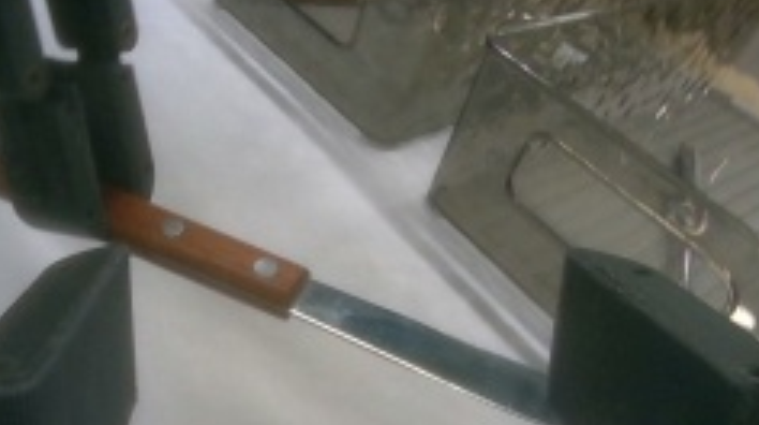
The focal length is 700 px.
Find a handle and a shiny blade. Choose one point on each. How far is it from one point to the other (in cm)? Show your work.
Handle: at (197, 252), depth ~ 17.5 cm
Shiny blade: at (377, 330), depth ~ 17.0 cm
Offset across the image ~ 4.8 cm
Depth offset = 17.5 - 17.0 = 0.5 cm
Distance = sqrt(offset across the image**2 + depth offset**2) = sqrt(4.8**2 + 0.5**2) = 4.8 cm
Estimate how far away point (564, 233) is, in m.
0.25
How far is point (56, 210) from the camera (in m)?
0.17
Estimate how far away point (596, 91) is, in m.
0.34
